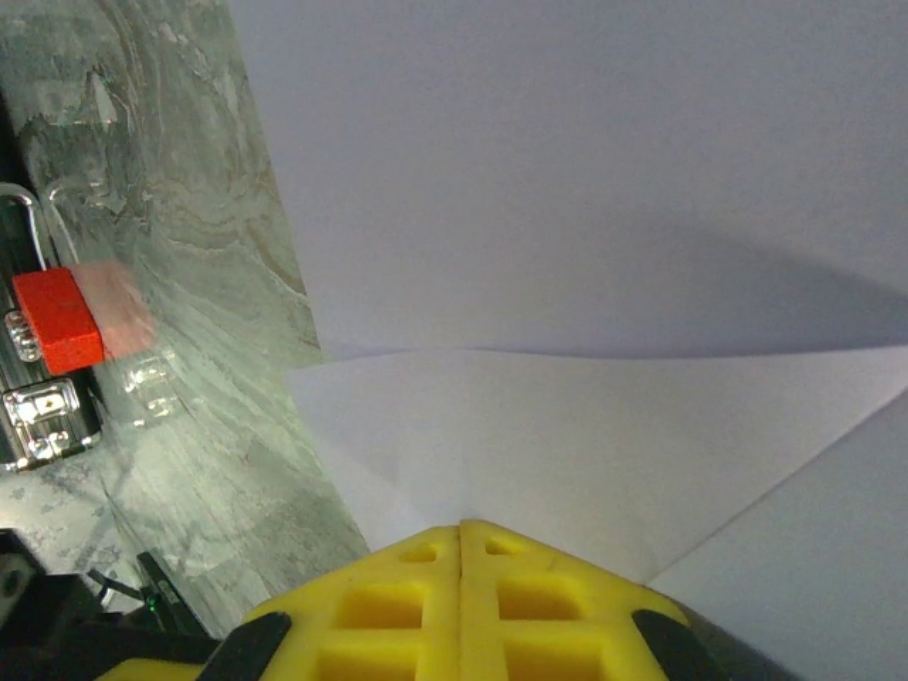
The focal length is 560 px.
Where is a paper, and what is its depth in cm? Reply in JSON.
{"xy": [616, 461], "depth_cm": 6.6}
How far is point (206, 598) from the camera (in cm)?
33.4
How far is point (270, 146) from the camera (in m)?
0.107
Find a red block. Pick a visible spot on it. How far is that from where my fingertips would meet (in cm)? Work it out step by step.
Where the fingertips would meet: at (462, 550), depth ≈ 9.3 cm
Red block: at (54, 308), depth ≈ 33.2 cm
Forward = object depth - fingertip depth = 33.2 - 9.3 = 23.9 cm
Right of the fingertips ≈ -24.4 cm
Down from the fingertips ≈ -5.5 cm
Straight-line distance = √(forward² + right² + down²) = √(23.9² + (-24.4)² + (-5.5)²) = 34.6 cm
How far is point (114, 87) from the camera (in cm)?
17.0
